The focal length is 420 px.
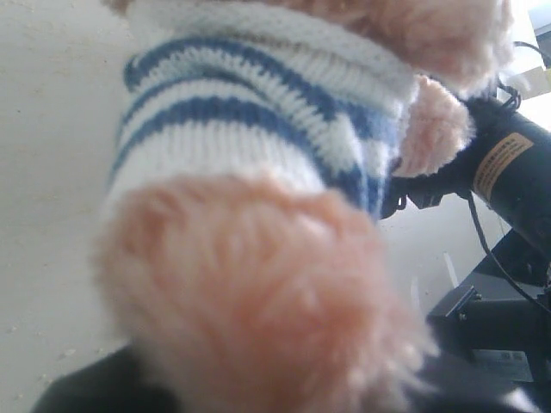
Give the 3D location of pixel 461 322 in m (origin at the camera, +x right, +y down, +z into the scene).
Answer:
(0.235, 0.168, 0.534)

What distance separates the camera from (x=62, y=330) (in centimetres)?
24.0

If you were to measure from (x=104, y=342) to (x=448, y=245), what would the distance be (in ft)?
1.768

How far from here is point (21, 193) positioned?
9.54 inches

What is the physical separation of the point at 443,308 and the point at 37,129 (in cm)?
50.9

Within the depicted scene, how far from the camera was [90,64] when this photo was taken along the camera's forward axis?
29.3cm

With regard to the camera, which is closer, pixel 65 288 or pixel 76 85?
pixel 65 288

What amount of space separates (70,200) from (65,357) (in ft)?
0.296

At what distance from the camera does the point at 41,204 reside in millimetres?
248

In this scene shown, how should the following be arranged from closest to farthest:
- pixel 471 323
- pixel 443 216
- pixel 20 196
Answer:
pixel 20 196 → pixel 471 323 → pixel 443 216

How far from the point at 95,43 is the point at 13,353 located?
0.203m

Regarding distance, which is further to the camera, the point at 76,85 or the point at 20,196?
the point at 76,85

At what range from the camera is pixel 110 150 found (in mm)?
289

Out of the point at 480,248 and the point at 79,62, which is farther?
the point at 480,248

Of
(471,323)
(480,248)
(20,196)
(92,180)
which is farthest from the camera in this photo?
(480,248)

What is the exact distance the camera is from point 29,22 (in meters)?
0.269

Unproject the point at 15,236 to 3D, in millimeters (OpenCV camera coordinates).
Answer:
(-141, 27, 235)

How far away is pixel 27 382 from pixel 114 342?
0.049 metres

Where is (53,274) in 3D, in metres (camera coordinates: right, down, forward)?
(-0.125, 0.050, 0.244)

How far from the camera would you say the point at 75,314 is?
9.72 inches

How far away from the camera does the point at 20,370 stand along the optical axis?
0.221 metres

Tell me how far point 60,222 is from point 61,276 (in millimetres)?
32

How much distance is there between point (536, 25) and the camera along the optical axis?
6.966 ft
